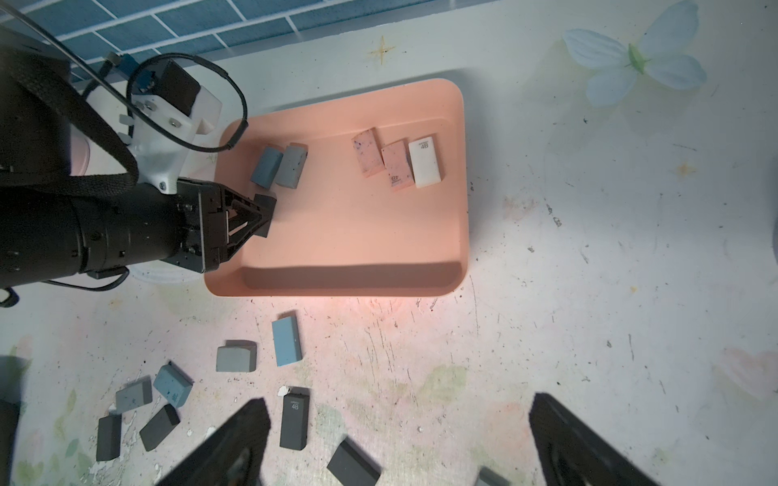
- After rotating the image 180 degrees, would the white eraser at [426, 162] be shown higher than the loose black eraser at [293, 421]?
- No.
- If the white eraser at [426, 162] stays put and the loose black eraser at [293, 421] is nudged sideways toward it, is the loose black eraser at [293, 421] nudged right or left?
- Right.
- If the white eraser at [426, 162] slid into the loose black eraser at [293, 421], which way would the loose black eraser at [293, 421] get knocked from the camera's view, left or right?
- Left.
